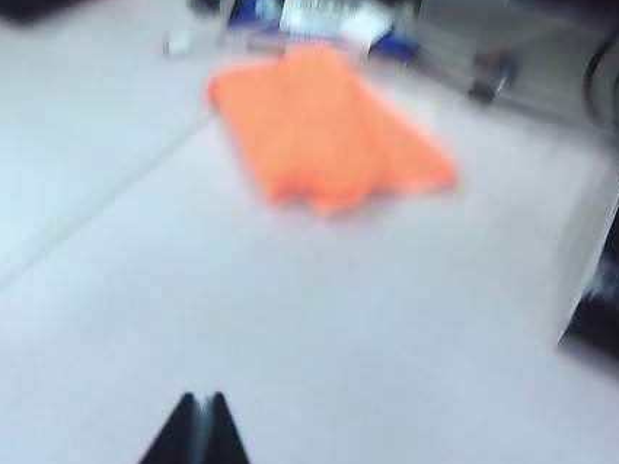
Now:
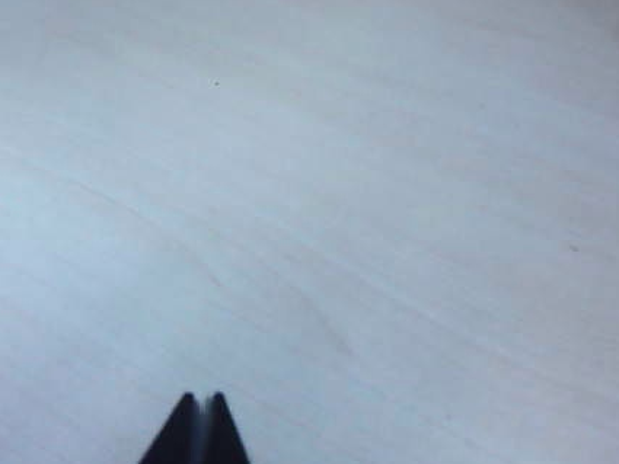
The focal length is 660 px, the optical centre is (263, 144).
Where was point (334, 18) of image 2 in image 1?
[326, 300]
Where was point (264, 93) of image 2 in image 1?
[268, 380]
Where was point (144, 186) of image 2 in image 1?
out of view
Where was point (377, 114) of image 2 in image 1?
[350, 405]
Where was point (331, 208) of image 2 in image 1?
out of view
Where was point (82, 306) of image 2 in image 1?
out of view
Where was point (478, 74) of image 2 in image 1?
[430, 366]
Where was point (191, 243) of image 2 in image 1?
out of view
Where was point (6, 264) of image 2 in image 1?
out of view
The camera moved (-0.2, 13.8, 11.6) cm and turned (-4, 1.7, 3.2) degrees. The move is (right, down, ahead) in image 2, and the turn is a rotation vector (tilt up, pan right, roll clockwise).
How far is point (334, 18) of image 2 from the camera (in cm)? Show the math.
In image 1: (326, 300)
Lens distortion: small
Corrected for the turn = (326, 300) rotated by (4, -1.7, -3.2) degrees = (313, 249)
Shift in y = 249 - 18 = 231 px
Pixels from centre = 249 - 144 = 105 px
Depth = (focal length * move down - pixels from centre * move ahead) / shift = (660 * 13.8 - 105 * 11.6) / 231 = (9108 - 1218) / 231 = 7890 / 231 = 34.2 cm
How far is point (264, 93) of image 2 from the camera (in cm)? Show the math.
In image 1: (268, 380)
Lens distortion: small
Corrected for the turn = (268, 380) rotated by (4, -1.7, -3.2) degrees = (260, 329)
Shift in y = 329 - 93 = 236 px
Pixels from centre = 329 - 144 = 185 px
Depth = (focal length * move down - pixels from centre * move ahead) / shift = (660 * 13.8 - 185 * 11.6) / 236 = (9108 - 2146) / 236 = 6962 / 236 = 29.5 cm
